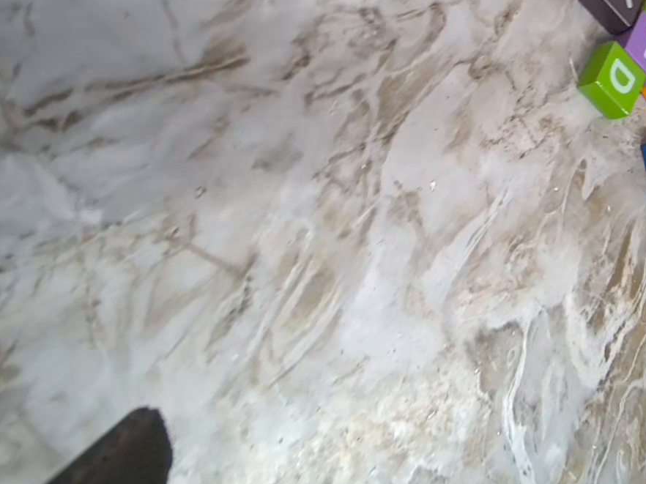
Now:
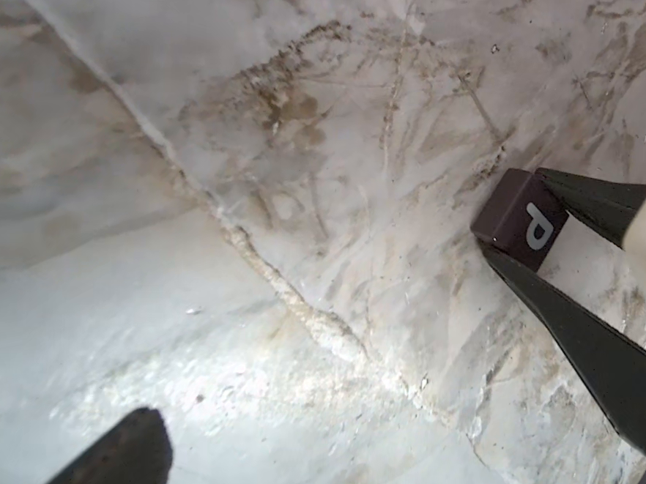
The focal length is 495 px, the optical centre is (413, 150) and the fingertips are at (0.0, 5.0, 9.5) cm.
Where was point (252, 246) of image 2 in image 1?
out of view
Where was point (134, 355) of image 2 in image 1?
out of view
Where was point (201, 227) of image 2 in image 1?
out of view
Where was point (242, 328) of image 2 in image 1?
out of view
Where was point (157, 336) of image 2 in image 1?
out of view
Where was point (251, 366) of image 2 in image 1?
out of view
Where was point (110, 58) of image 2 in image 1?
out of view
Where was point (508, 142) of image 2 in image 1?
[254, 270]
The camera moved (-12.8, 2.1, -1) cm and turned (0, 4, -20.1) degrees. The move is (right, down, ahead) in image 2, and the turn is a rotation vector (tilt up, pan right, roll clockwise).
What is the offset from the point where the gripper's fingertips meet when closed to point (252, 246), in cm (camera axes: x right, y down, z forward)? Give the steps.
In image 1: out of view, so can't triangulate
Depth ~ 15.6 cm
Right of the camera ~ -5.1 cm
Down from the camera ~ 2.8 cm
From the fingertips = (right, down, depth) - fingertips = (-5.1, 2.8, 15.6) - (0.0, 5.0, 9.5) = (-5.1, -2.2, 6.1) cm
Between the fingers? no
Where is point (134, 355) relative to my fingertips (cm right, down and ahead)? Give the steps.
In image 1: out of view, so can't triangulate
Depth ~ 14.2 cm
Right of the camera ~ -8.0 cm
Down from the camera ~ 5.5 cm
From the fingertips = (right, down, depth) - fingertips = (-8.0, 5.5, 14.2) - (0.0, 5.0, 9.5) = (-8.0, 0.5, 4.7) cm
Between the fingers? no
